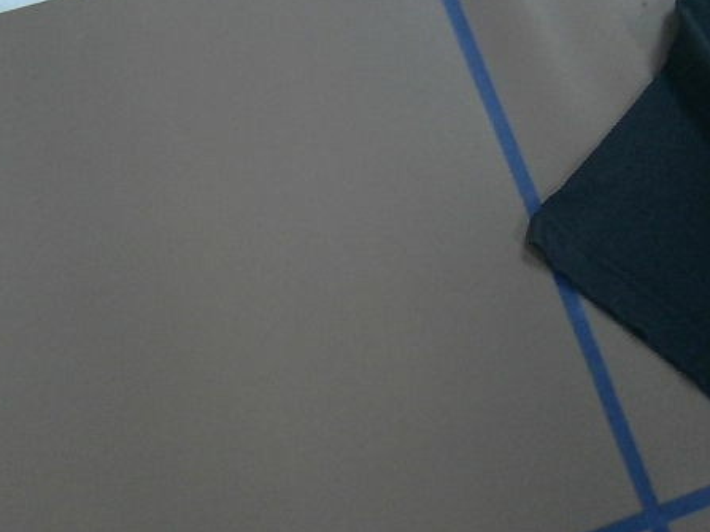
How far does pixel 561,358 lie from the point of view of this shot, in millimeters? 432 mm.
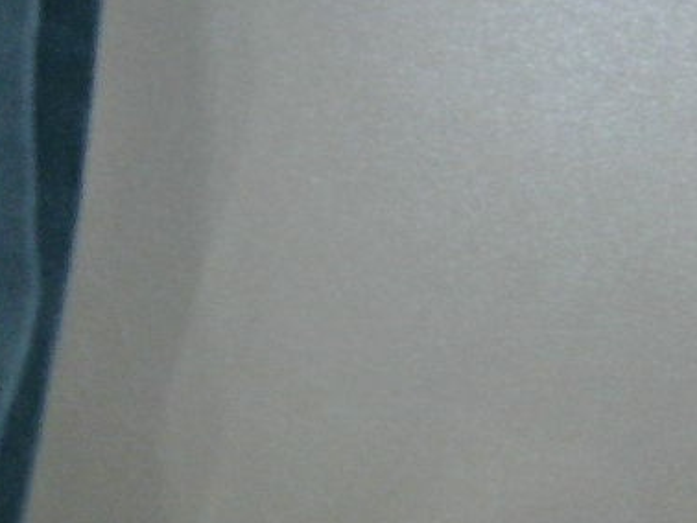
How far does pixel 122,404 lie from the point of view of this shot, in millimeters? 160 mm.
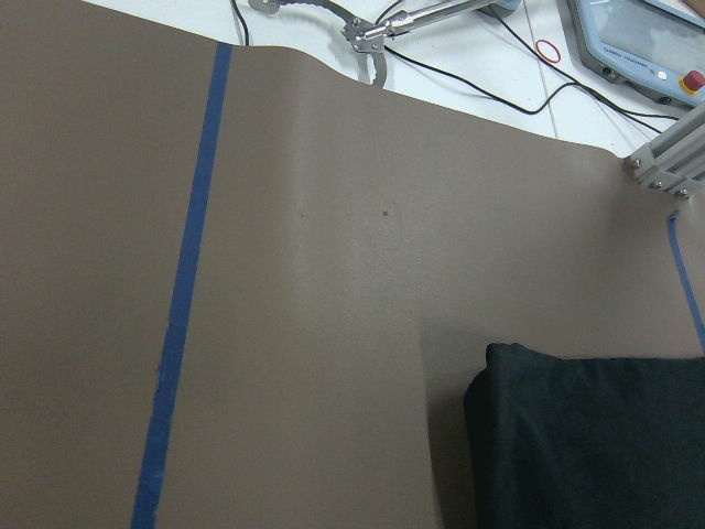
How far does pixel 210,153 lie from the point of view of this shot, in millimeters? 317 mm.
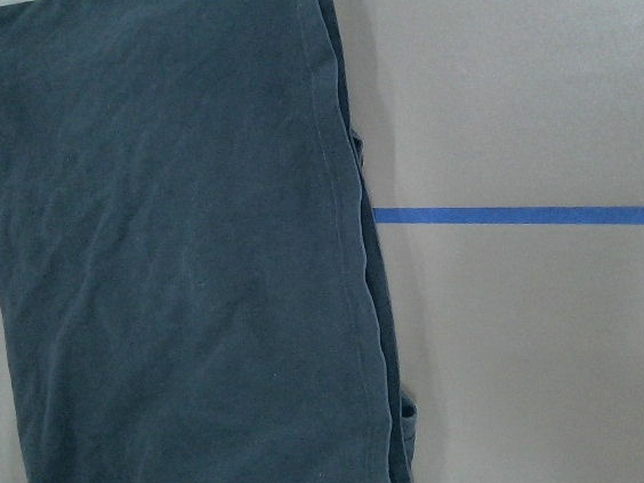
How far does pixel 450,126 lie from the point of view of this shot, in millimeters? 325 mm.
